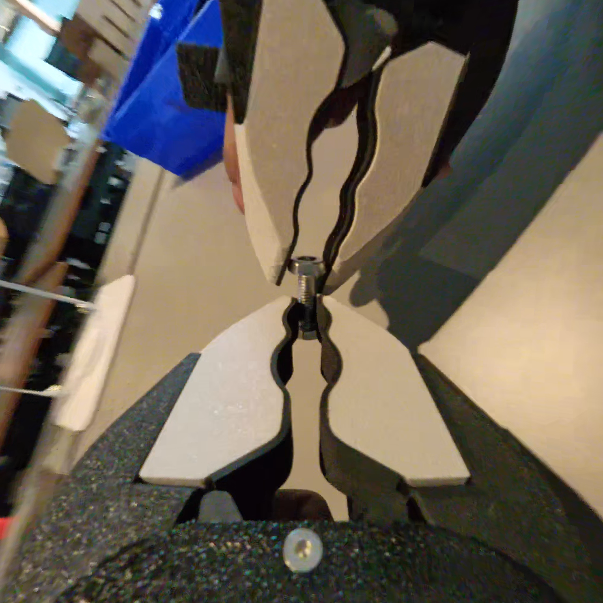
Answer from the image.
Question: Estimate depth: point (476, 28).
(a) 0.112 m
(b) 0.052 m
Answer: a

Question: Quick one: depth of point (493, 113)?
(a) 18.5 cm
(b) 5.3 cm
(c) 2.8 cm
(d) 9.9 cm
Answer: a

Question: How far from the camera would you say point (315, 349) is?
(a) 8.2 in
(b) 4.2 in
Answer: a

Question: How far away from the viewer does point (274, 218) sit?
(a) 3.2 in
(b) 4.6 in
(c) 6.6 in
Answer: b

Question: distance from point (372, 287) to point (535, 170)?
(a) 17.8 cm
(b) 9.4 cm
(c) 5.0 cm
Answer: b

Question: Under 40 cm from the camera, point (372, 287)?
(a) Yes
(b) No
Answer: a

